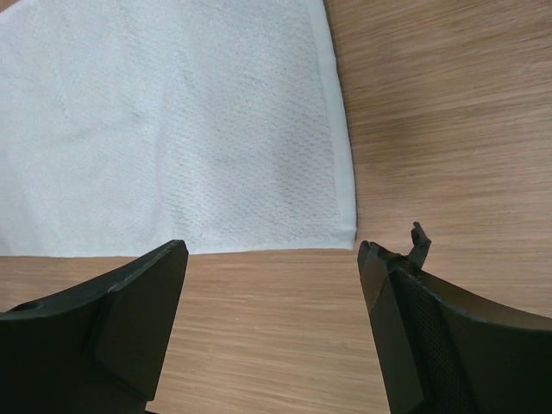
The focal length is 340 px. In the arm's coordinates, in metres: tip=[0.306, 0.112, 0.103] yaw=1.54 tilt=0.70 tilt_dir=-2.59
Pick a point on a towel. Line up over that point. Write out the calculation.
Towel: pixel (166, 120)
Going straight down, the gripper lands at: (329, 196)
Gap right in the picture: about -0.133 m
Gap up in the picture: about 0.047 m
Picture right, in the arm's axes = (cos(yaw), sin(yaw)) = (cos(1.54), sin(1.54)) = (0.031, 1.000)
Picture up, in the arm's axes = (-sin(yaw), cos(yaw)) = (-1.000, 0.031)
Move = gap right * picture right + gap up * picture up = -0.133 * (0.031, 1.000) + 0.047 * (-1.000, 0.031) = (-0.051, -0.132) m
Target = tip + move = (0.306, 0.112) + (-0.051, -0.132) = (0.255, -0.020) m
Length of the move = sqrt((-0.051)^2 + (-0.132)^2) = 0.142 m
Lined up before moving (within 0.02 m)? 0.142 >= 0.02, so no
